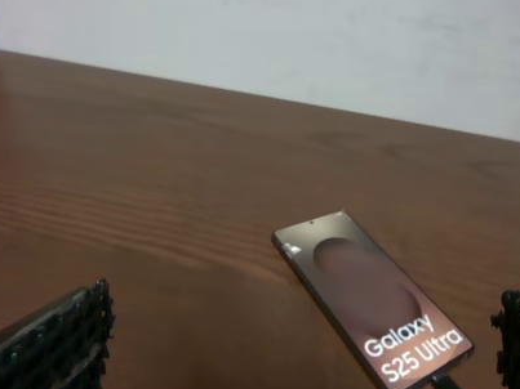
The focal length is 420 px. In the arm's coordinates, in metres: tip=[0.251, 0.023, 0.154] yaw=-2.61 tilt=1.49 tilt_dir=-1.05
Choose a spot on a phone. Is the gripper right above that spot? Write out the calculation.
Phone: pixel (405, 340)
Going straight down, the gripper lands: below the image
Gap right in the image: about 0.086 m
Gap up in the image: about 0.119 m
Image right, in the arm's axes = (cos(yaw), sin(yaw)) = (cos(-2.61), sin(-2.61)) = (-0.862, -0.507)
Image up, in the arm's axes = (-sin(yaw), cos(yaw)) = (0.507, -0.862)
Move = gap right * image right + gap up * image up = 0.086 * (-0.862, -0.507) + 0.119 * (0.507, -0.862) = (-0.014, -0.146) m
Target = tip + move = (0.251, 0.023) + (-0.014, -0.146) = (0.237, -0.123) m
Length of the move = sqrt((-0.014)^2 + (-0.146)^2) = 0.147 m
Lined up (within 0.02 m)? 0.147 >= 0.02, so no
